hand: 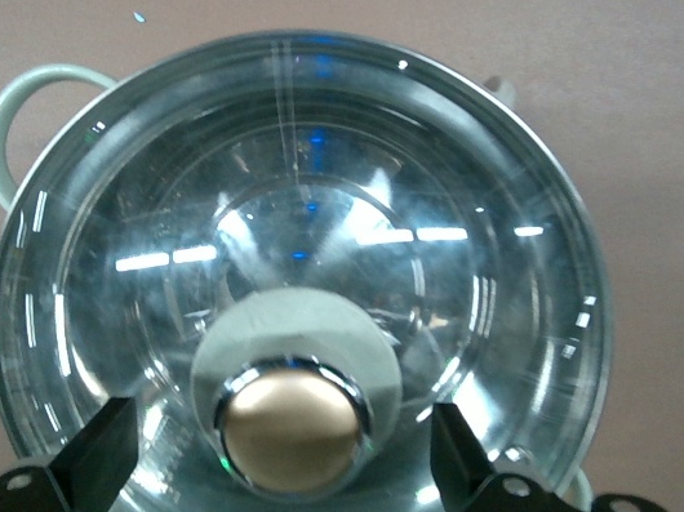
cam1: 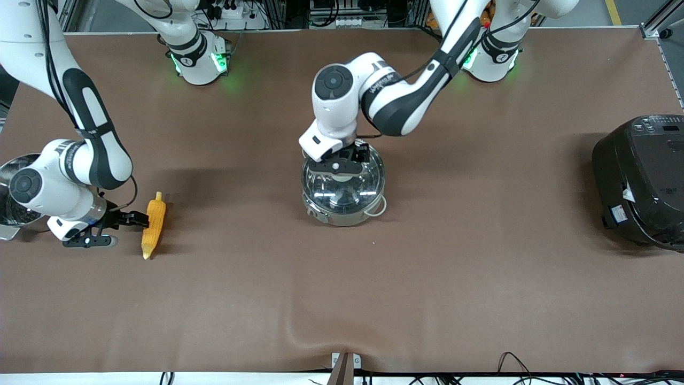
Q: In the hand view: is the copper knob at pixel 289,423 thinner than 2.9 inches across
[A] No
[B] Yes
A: B
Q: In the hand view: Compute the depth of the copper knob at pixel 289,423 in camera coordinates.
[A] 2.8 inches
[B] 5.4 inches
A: B
